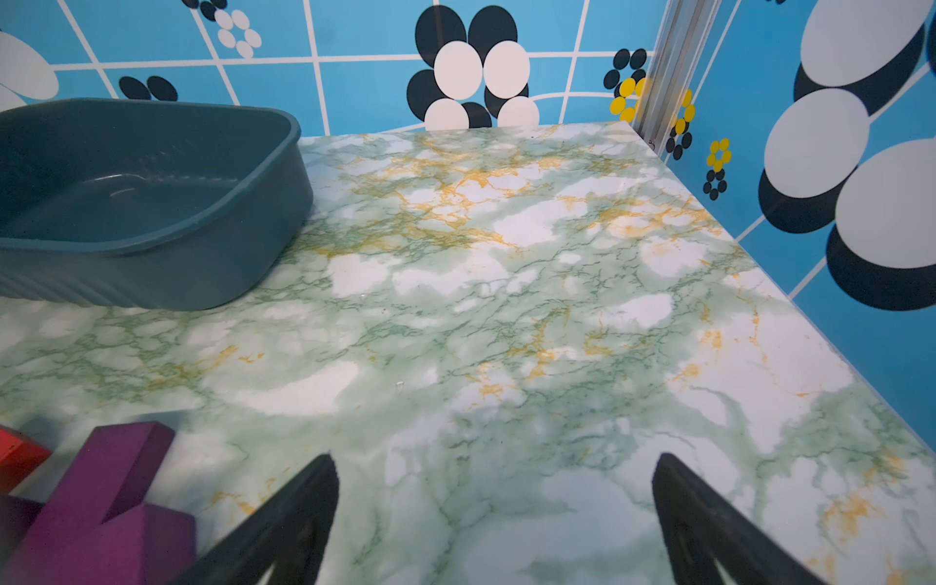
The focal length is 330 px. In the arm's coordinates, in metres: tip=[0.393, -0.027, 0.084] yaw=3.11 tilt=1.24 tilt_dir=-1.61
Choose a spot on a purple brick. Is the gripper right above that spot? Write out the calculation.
Purple brick: at (116, 470)
Going straight down, the gripper lands at: (482, 528)
Gap right in the image ~ -0.164 m
Gap up in the image ~ 0.015 m
Image right, in the arm's axes = (cos(yaw), sin(yaw)) = (cos(3.11), sin(3.11)) = (-1.000, 0.032)
Image up, in the arm's axes = (-sin(yaw), cos(yaw)) = (-0.032, -1.000)
Move = gap right * image right + gap up * image up = -0.164 * (-1.000, 0.032) + 0.015 * (-0.032, -1.000) = (0.164, -0.020) m
New position = tip + move = (0.393, -0.027) + (0.164, -0.020) = (0.557, -0.047) m
Distance to move = sqrt(0.164**2 + (-0.020)**2) = 0.165 m
Lined up (within 0.02 m)? 0.165 >= 0.02, so no
